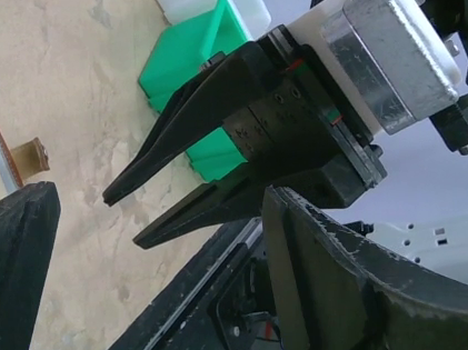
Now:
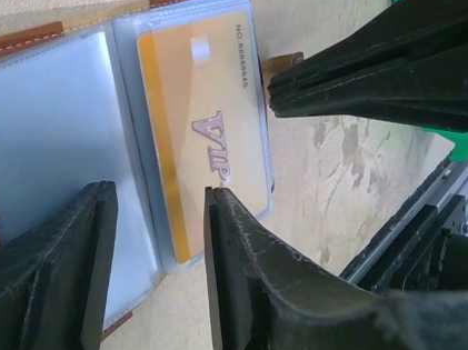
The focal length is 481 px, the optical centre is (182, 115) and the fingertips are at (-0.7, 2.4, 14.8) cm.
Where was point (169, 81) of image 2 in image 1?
out of view
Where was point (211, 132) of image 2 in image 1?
out of view
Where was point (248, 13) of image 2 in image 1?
out of view
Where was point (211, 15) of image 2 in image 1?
out of view
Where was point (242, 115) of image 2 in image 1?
out of view
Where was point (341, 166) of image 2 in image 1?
[122, 218]
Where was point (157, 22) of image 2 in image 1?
out of view
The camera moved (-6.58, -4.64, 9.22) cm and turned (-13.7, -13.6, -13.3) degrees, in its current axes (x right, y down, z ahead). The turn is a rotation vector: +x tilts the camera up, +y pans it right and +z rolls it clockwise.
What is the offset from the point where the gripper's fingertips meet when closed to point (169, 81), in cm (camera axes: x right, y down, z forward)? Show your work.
Same point in image 1: out of view, so can't triangulate
Depth by eye ≈ 16.4 cm
Right of the camera = (x - centre x) * depth / focal length = (169 - 182) * 16.4 / 481 = -0.4 cm
Down from the camera = (y - centre y) * depth / focal length = (81 - 115) * 16.4 / 481 = -1.2 cm
Offset = (right, down, depth) - fingertips = (-0.4, -1.2, 16.4) - (-0.7, 2.4, 14.8) = (0.3, -3.6, 1.6) cm
Between the fingers? no
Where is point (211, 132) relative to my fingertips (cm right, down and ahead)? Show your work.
Same point in image 1: out of view, so can't triangulate
Depth by eye ≈ 18.2 cm
Right of the camera = (x - centre x) * depth / focal length = (211 - 182) * 18.2 / 481 = 1.1 cm
Down from the camera = (y - centre y) * depth / focal length = (132 - 115) * 18.2 / 481 = 0.6 cm
Offset = (right, down, depth) - fingertips = (1.1, 0.6, 18.2) - (-0.7, 2.4, 14.8) = (1.8, -1.8, 3.4) cm
Between the fingers? no
